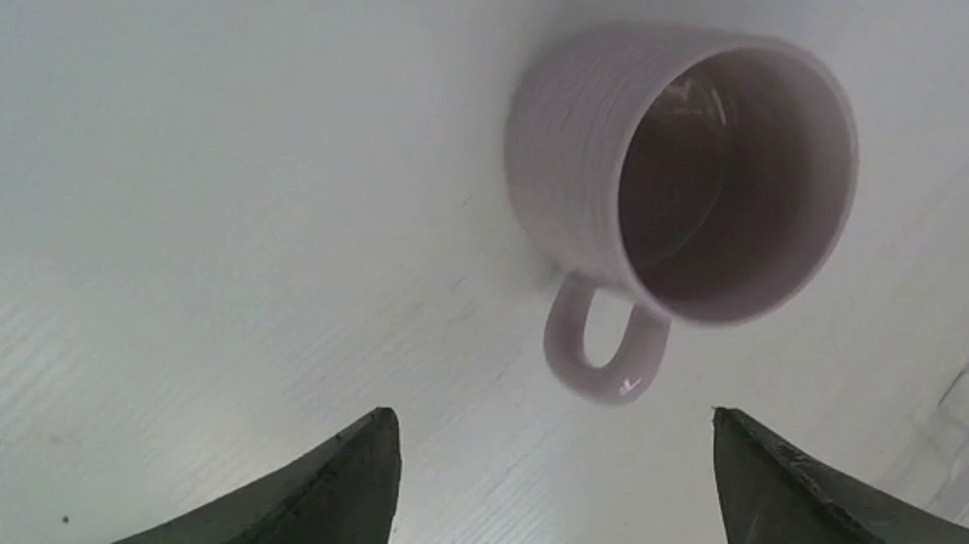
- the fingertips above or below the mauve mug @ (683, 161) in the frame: Below.
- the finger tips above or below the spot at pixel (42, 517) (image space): Above.
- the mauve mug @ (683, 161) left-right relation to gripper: Right.
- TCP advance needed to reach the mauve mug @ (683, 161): 6.2 inches.
